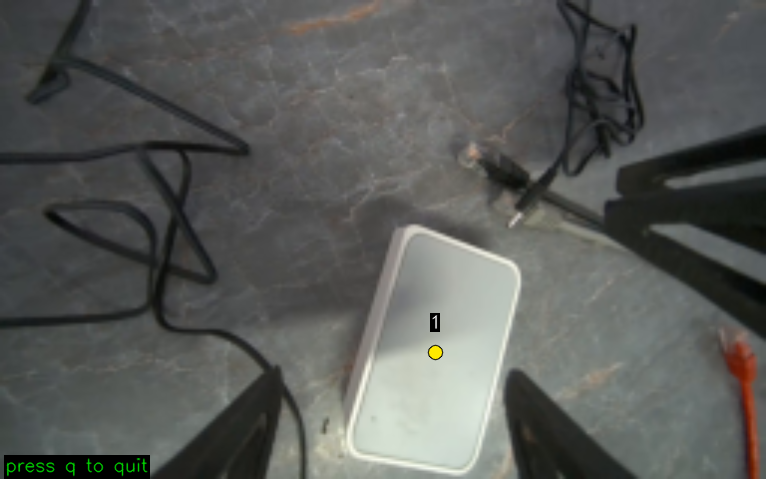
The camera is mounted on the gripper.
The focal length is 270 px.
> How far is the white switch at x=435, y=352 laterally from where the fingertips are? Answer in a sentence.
The side-to-side move that centers the gripper on the white switch at x=435, y=352 is 0.025m right.
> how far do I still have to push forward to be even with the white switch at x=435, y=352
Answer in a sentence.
The forward offset of the white switch at x=435, y=352 from the gripper's fingertips along the approach axis is 0.033m.
